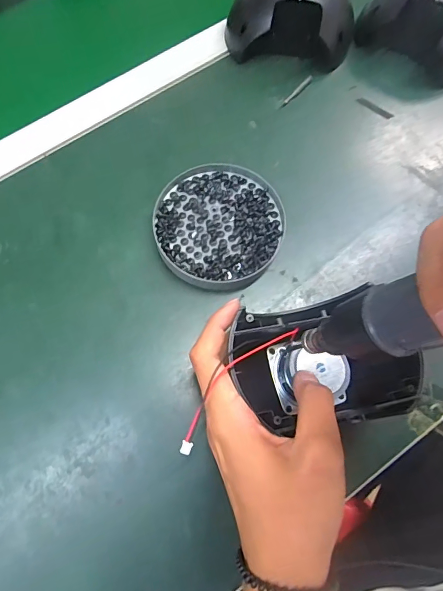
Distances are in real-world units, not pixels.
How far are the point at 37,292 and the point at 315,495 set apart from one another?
0.266 metres

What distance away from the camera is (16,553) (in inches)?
11.12

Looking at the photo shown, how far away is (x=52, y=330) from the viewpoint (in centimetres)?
33.1

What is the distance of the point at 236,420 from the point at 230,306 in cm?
7.4

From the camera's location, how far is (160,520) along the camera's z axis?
0.978 ft

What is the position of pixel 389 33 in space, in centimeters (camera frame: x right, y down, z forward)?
(17.4, -27.3, 43.0)

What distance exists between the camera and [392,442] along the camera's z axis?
12.77 inches

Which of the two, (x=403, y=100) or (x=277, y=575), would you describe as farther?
(x=403, y=100)

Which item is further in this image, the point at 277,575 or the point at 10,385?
the point at 10,385

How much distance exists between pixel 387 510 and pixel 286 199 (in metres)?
0.412

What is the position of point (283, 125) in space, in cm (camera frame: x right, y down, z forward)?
(6.1, -17.2, 40.8)

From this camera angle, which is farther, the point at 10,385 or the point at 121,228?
the point at 121,228

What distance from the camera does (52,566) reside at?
0.281m

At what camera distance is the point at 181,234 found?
352 millimetres

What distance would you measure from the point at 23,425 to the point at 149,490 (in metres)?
0.111

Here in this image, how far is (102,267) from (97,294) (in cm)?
2.5

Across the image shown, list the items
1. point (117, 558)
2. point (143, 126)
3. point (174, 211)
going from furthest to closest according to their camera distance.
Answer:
point (143, 126) > point (174, 211) > point (117, 558)

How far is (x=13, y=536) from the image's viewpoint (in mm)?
284

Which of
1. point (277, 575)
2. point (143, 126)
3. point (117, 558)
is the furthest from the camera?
point (143, 126)

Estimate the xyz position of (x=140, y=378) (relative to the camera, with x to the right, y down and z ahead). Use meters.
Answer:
(-0.067, 0.068, 0.325)

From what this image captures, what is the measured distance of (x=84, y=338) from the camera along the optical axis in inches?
13.02

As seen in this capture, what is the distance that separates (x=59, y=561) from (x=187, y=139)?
0.375 meters

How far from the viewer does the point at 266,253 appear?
34.6 cm
